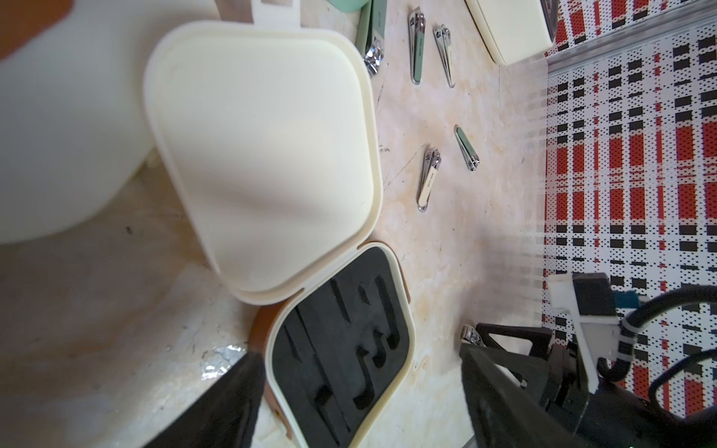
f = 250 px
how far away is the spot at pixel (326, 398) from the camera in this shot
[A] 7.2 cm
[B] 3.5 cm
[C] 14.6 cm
C

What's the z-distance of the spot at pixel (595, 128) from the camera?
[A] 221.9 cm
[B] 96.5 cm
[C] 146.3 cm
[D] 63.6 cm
D

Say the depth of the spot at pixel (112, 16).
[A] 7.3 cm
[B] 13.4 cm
A

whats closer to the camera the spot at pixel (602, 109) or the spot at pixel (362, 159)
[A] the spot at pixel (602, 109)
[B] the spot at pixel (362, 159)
B

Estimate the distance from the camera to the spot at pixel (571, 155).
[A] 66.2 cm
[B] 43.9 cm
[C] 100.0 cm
A

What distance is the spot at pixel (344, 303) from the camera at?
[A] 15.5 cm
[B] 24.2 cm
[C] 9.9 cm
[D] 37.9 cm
A

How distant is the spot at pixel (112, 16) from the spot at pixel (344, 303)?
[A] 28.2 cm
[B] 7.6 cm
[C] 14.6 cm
C

